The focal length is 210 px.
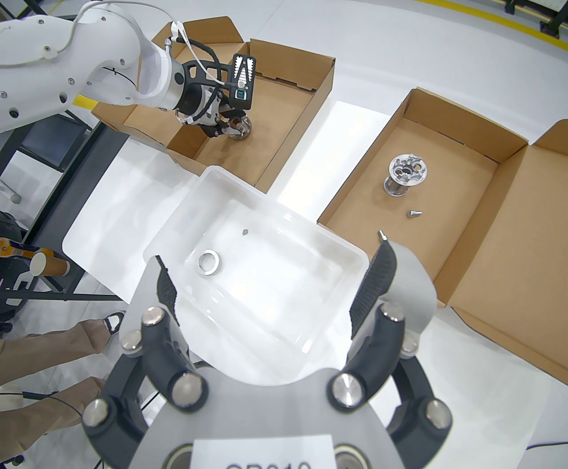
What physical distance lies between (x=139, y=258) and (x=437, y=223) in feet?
1.887

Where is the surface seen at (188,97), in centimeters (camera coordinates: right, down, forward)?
(-14.2, -21.4, 32.8)

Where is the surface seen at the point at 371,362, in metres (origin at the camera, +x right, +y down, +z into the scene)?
(0.029, 0.040, 0.066)

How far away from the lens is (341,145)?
43.2 centimetres

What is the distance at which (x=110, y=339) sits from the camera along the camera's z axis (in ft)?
3.261

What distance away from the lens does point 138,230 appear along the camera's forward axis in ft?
1.496

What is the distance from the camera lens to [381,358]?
0.218ft

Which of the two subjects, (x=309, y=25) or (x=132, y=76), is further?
(x=309, y=25)

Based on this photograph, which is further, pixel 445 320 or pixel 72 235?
pixel 72 235

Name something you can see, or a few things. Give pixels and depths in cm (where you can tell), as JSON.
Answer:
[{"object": "drilled metal cylinder", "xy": [403, 173], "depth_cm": 34.2}, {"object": "metal ring", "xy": [209, 262]}, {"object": "white tray", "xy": [284, 209], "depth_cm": 33.2}]

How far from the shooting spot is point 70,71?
0.202m

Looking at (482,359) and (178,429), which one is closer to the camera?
(178,429)

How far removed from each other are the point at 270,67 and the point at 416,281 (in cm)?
55.3

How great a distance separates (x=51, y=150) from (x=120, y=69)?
1448 mm

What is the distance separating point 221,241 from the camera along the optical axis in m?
0.425

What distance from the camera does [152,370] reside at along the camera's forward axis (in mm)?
65

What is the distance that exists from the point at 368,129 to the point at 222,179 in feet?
1.025

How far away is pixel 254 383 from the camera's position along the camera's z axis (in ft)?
1.159
